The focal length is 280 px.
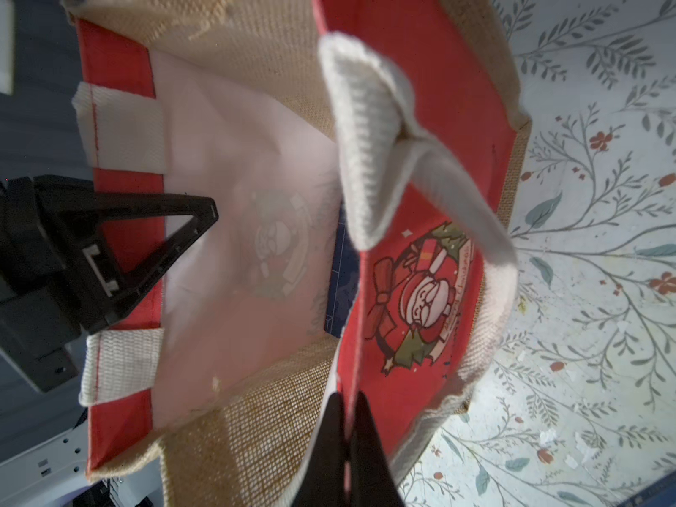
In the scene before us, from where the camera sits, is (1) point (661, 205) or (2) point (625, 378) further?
(2) point (625, 378)

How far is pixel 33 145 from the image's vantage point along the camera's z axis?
482 millimetres

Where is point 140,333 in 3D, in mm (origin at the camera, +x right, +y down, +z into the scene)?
(-120, 46, 181)

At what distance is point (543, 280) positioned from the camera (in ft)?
0.77

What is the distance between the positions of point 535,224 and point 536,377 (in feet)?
0.42

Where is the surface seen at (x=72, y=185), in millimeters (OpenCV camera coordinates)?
(-126, -30, 140)

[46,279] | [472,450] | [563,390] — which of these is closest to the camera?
[46,279]

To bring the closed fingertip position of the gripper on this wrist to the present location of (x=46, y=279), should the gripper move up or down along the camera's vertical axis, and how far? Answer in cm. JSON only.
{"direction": "up", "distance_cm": 3.9}

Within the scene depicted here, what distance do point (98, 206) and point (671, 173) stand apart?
35.4cm

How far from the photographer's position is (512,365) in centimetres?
25.4

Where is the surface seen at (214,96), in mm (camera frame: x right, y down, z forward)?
(-77, -92, 180)

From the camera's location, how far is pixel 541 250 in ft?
0.76

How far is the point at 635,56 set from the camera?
0.19 meters

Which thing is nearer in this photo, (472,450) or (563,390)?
(563,390)

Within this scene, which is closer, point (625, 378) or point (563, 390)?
point (625, 378)

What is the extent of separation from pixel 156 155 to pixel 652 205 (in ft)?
1.09

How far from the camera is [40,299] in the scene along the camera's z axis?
124 millimetres

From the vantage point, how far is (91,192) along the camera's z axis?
14.5 centimetres

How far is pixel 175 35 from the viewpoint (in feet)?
0.46

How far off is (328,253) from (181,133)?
0.502ft

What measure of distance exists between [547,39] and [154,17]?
0.27m

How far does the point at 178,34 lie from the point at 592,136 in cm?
27.9

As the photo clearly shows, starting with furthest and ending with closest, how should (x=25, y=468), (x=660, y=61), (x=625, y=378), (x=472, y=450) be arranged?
(x=25, y=468)
(x=472, y=450)
(x=625, y=378)
(x=660, y=61)

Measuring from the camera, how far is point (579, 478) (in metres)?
0.24

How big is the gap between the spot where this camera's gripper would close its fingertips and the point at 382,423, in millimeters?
43

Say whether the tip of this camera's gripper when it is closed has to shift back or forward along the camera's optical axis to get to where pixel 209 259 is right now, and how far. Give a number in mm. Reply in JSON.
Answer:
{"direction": "forward", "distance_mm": 115}

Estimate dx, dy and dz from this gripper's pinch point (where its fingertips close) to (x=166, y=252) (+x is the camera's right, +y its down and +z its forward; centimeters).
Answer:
(-11.0, -5.0, 8.4)
